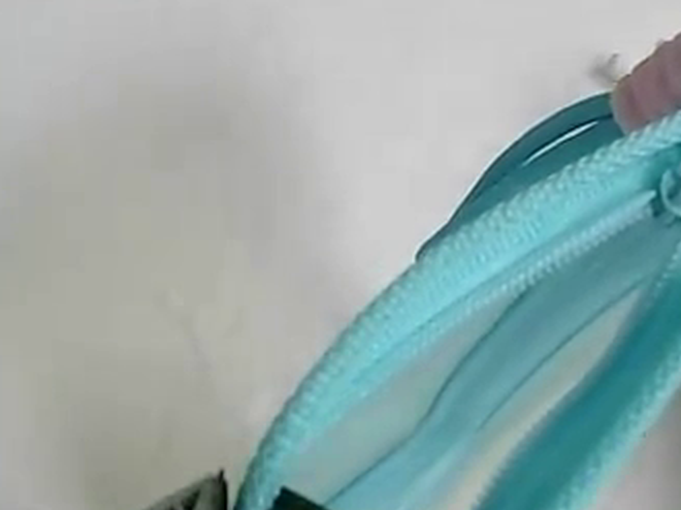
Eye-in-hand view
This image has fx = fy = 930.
1. Of point (485, 50) and point (69, 387), is the latter farther from the camera? (yes/no)
no
2. depth from camera for point (170, 139)
Report lengths in inches.
about 14.4 in
3. Depth to point (114, 442), please. Report lengths in inches.
about 12.6 in
4. Guess how far point (69, 15) is from the lens. Report lengths in inches.
about 15.1 in
5. How far back from the lens is point (118, 93) in inches?
about 14.6 in
6. Point (118, 93) to point (170, 139), how far in inches?
about 1.1 in
